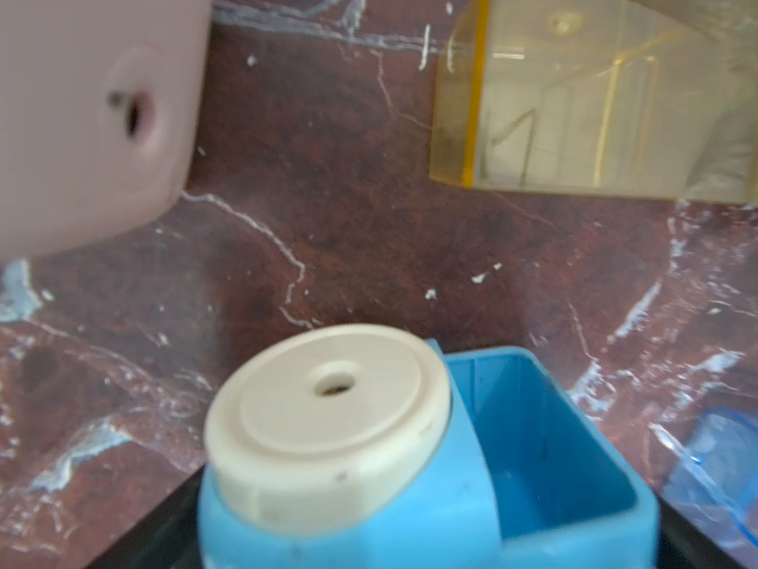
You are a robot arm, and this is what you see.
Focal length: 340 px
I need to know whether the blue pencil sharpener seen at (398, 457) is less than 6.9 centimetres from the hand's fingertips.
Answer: Yes
